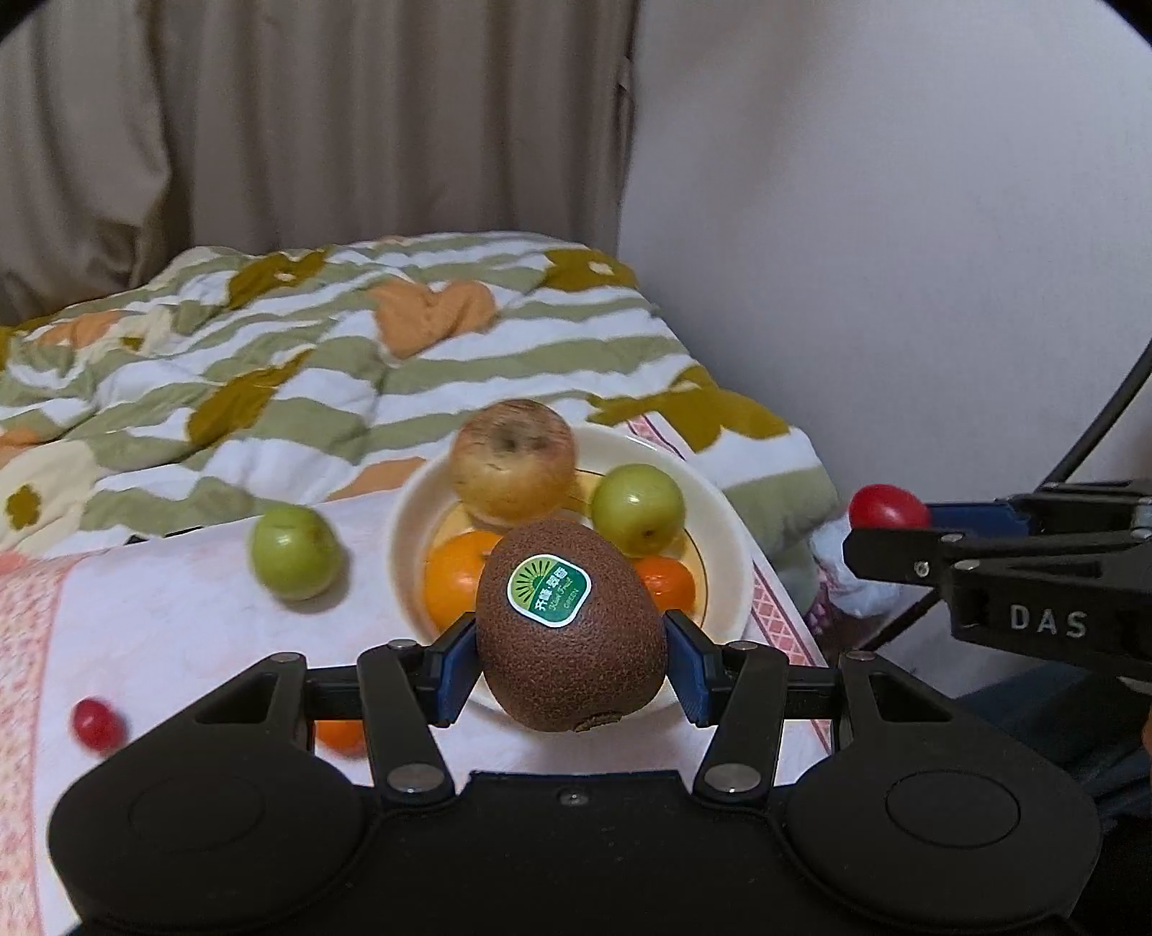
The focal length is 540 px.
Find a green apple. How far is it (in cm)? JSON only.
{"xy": [638, 505], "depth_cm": 28.9}
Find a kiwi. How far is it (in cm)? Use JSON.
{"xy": [569, 628], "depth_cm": 12.4}
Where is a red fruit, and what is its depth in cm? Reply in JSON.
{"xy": [878, 505], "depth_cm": 16.9}
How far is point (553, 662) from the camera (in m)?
0.123
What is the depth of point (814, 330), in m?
0.758
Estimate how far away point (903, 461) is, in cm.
65.4
